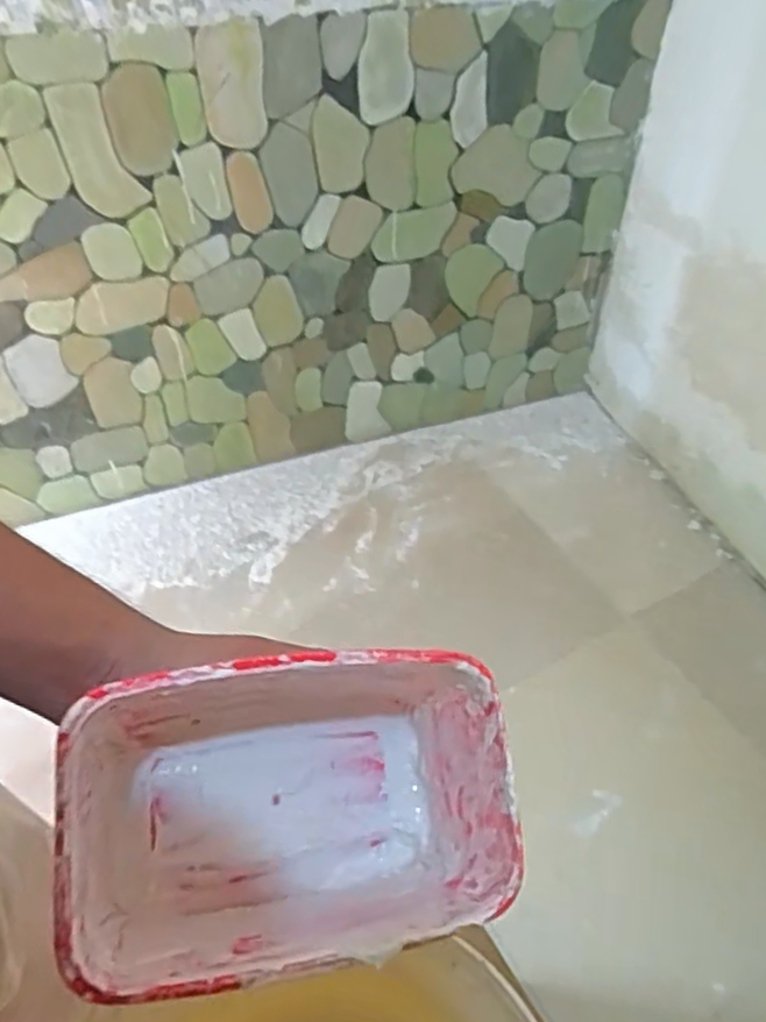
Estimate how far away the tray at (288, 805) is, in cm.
30.4
